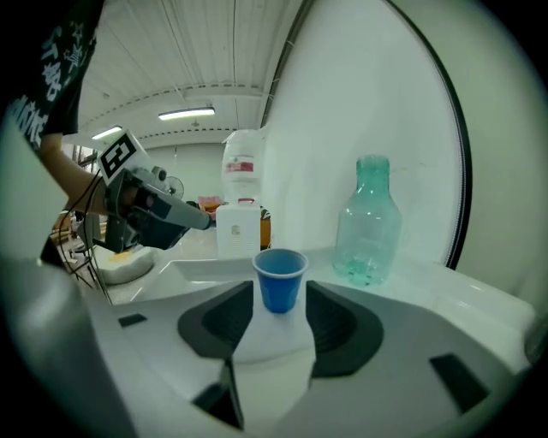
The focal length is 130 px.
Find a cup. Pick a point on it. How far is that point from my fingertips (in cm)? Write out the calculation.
Where the fingertips would meet: pixel (269, 278), depth ~ 10.7 cm
Cup: pixel (280, 278), depth ~ 14.2 cm
Ahead = object depth - fingertip depth = 14.2 - 10.7 = 3.5 cm
Right of the fingertips ~ 1.1 cm
Down from the fingertips ~ 1.8 cm
Distance = sqrt(ahead**2 + right**2 + down**2) = sqrt(3.5**2 + 1.1**2 + 1.8**2) = 4.1 cm
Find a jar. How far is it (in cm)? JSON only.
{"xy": [367, 224], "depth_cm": 19.8}
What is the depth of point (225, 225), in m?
0.767
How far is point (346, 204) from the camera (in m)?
0.257
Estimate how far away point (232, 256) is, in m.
0.807
